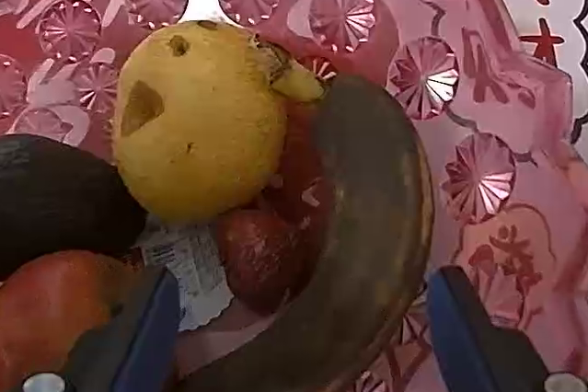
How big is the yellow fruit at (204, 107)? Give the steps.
Actual size ≈ 7.0 cm
Edges: (144, 207), (250, 34)
Size in pixels = √((250 - 144)² + (207 - 34)²) = 203 px
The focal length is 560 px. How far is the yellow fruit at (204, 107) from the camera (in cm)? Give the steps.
Depth = focal length · actual size / size in pixels = 560 · 7.0 / 203 = 19.3 cm
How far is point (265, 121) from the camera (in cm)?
18.6
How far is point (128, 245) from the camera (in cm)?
20.8
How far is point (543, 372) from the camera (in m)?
0.076
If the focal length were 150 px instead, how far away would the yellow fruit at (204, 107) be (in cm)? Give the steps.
Depth = focal length · actual size / size in pixels = 150 · 7.0 / 203 = 5.2 cm
